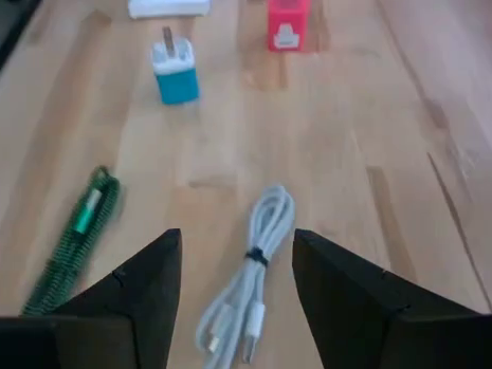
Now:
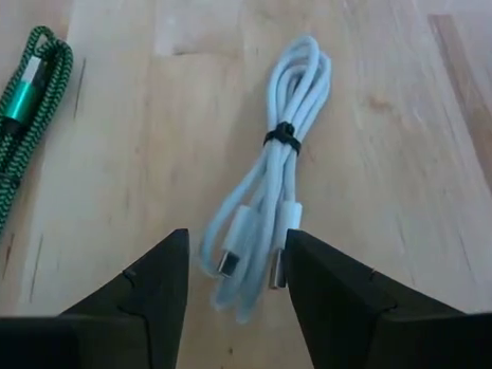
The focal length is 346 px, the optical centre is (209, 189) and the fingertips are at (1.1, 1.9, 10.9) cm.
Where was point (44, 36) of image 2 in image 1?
[103, 173]
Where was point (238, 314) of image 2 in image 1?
out of view
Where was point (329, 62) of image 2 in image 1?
[293, 202]
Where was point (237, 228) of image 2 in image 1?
[221, 320]
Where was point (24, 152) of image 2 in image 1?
[83, 254]
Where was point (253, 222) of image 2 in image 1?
[231, 316]
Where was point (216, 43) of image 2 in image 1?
[218, 180]
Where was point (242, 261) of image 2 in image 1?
[222, 343]
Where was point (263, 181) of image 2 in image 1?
[241, 287]
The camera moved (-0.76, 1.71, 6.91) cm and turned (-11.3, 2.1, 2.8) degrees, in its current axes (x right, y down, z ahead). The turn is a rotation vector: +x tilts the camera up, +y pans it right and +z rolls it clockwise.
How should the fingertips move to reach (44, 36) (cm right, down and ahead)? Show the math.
Same point in image 1: (103, 173)
Lens distortion: small
Corrected for the turn = (103, 173) rotated by (11.3, -2.1, -2.8) degrees = (83, 108)
Parallax in y = 108 − 36 = 72 px
Pixels from centre = 108 − 189 = -81 px
Depth = (focal length × move down − pixels from centre × move ahead) ÷ parallax = (346 × 1.71 − (-81) × 6.91) ÷ 72 = (591.66 − (-559.71)) ÷ 72 = 1151.37 ÷ 72 = 16.0 cm
Right of the camera = (x − centre x) × depth ÷ focal length = (44 − 209) × 16.0 ÷ 346 = -7.6 cm
Down from the camera = (y − centre y) × depth ÷ focal length = (36 − 189) × 16.0 ÷ 346 = -7.1 cm
From the fingertips = (right, down, depth) − fingertips = (-7.6, -7.1, 16.0) − (1.1, 1.9, 10.9) = (-8.7, -9.0, 5.1) cm
Between the fingers? no
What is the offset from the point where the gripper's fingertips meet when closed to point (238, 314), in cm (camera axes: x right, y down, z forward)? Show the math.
Same point in image 1: out of view, so can't triangulate
Depth by eye ≈ 11.0 cm
Right of the camera = (x − centre x) × depth ÷ focal length = (238 − 209) × 11.0 ÷ 346 = 0.9 cm
Down from the camera = (y − centre y) × depth ÷ focal length = (314 − 189) × 11.0 ÷ 346 = 4.0 cm
From the fingertips = (right, down, depth) − fingertips = (0.9, 4.0, 11.0) − (1.1, 1.9, 10.9) = (-0.2, 2.1, 0.1) cm
Between the fingers? no
